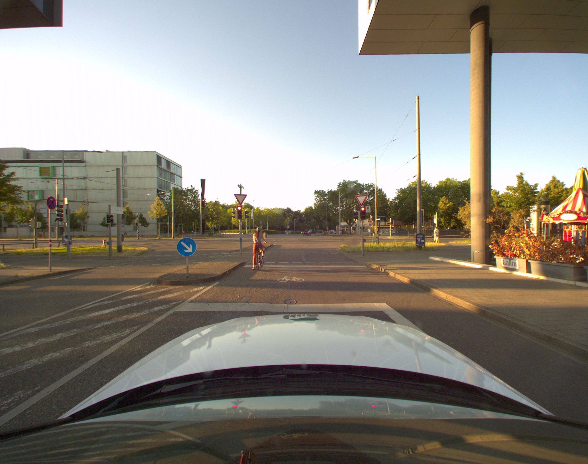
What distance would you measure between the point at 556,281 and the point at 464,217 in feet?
15.3

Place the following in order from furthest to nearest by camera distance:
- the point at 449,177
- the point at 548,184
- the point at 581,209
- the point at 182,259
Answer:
the point at 449,177
the point at 548,184
the point at 182,259
the point at 581,209

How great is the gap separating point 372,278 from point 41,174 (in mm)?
103056

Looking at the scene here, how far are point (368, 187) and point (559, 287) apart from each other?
6637 centimetres

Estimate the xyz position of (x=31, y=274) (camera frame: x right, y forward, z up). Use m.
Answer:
(-10.60, 8.75, -1.73)

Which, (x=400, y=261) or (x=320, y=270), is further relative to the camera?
(x=400, y=261)

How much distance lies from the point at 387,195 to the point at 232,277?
193 ft

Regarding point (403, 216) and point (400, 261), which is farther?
point (403, 216)

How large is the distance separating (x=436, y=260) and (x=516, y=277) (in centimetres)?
431

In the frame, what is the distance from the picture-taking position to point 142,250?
18.2 m

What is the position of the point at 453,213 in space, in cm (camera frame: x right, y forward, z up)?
(740, 1048, 78)

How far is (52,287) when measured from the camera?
6.80m

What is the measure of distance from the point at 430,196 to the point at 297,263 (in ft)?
213

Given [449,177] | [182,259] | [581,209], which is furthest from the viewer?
[449,177]

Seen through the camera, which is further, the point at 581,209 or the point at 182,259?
the point at 182,259

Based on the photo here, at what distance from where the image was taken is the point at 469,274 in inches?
275

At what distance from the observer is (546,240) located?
634 cm

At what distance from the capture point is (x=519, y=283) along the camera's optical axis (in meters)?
5.75

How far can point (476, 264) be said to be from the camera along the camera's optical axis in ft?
28.2

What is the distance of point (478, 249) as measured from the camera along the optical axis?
9.29 m

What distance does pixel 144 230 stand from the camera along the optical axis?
226 ft

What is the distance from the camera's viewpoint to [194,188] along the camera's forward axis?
2877 inches

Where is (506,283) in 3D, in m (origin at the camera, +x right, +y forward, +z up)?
(5.51, 5.83, -1.37)
